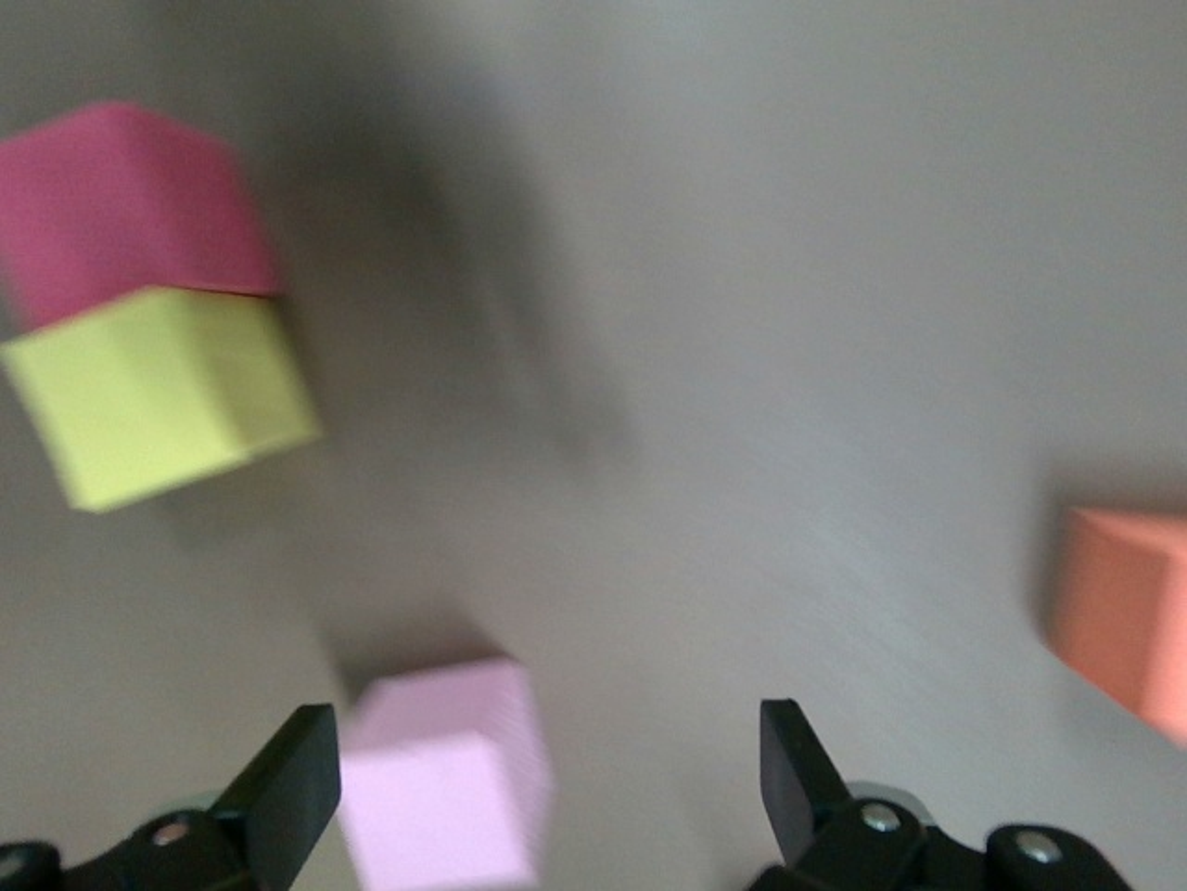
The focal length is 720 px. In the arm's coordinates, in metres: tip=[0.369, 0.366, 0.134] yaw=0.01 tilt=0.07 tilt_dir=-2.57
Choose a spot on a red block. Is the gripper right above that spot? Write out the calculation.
Red block: pixel (1119, 630)
Spot straight below the gripper: (587, 542)
Error right in the image ≈ 0.196 m
Error up in the image ≈ -0.024 m
Image right, in the arm's axes = (cos(yaw), sin(yaw)) = (cos(0.01), sin(0.01)) = (1.000, 0.010)
Image up, in the arm's axes = (-sin(yaw), cos(yaw)) = (-0.010, 1.000)
Move = error right × image right + error up × image up = 0.196 × (1.000, 0.010) + (-0.024) × (-0.010, 1.000) = (0.196, -0.022) m
New position = tip + move = (0.369, 0.366) + (0.196, -0.022) = (0.565, 0.344) m
Length of the move = √(0.196² + (-0.022)²) = 0.197 m
Lined up (within 0.02 m)? 0.197 ≥ 0.02, so no
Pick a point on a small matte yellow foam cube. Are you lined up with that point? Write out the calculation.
Small matte yellow foam cube: pixel (162, 388)
Spot straight below the gripper: (587, 542)
Error right in the image ≈ -0.137 m
Error up in the image ≈ 0.069 m
Image right, in the arm's axes = (cos(yaw), sin(yaw)) = (cos(0.01), sin(0.01)) = (1.000, 0.010)
Image up, in the arm's axes = (-sin(yaw), cos(yaw)) = (-0.010, 1.000)
Move = error right × image right + error up × image up = -0.137 × (1.000, 0.010) + 0.069 × (-0.010, 1.000) = (-0.138, 0.068) m
New position = tip + move = (0.369, 0.366) + (-0.138, 0.068) = (0.231, 0.434) m
Length of the move = √((-0.138)² + 0.068²) = 0.154 m
Lined up (within 0.02 m)? 0.154 ≥ 0.02, so no
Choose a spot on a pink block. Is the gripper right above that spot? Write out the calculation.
Pink block: pixel (121, 199)
Spot straight below the gripper: (587, 542)
Error right in the image ≈ -0.145 m
Error up in the image ≈ 0.129 m
Image right, in the arm's axes = (cos(yaw), sin(yaw)) = (cos(0.01), sin(0.01)) = (1.000, 0.010)
Image up, in the arm's axes = (-sin(yaw), cos(yaw)) = (-0.010, 1.000)
Move = error right × image right + error up × image up = -0.145 × (1.000, 0.010) + 0.129 × (-0.010, 1.000) = (-0.146, 0.128) m
New position = tip + move = (0.369, 0.366) + (-0.146, 0.128) = (0.223, 0.494) m
Length of the move = √((-0.146)² + 0.128²) = 0.194 m
Lined up (within 0.02 m)? 0.194 ≥ 0.02, so no
